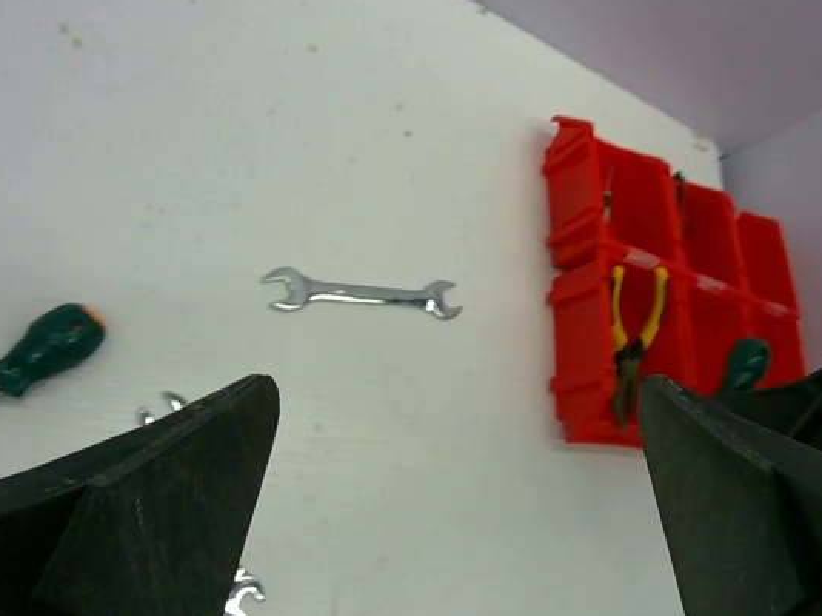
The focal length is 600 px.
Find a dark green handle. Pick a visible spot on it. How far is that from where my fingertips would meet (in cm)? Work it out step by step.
Where the fingertips would meet: at (455, 388), depth: about 14.9 cm
Dark green handle: at (63, 336), depth: about 33.0 cm
Forward = object depth - fingertip depth = 33.0 - 14.9 = 18.1 cm
Right of the fingertips: about -22.5 cm
Down from the fingertips: about -0.9 cm
Straight-line distance = sqrt(forward^2 + right^2 + down^2) = sqrt(18.1^2 + (-22.5)^2 + (-0.9)^2) = 28.9 cm
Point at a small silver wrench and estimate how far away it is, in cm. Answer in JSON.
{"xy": [307, 290], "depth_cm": 45.4}
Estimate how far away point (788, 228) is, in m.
0.84
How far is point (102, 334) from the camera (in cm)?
34.7
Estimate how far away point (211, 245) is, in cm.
42.1
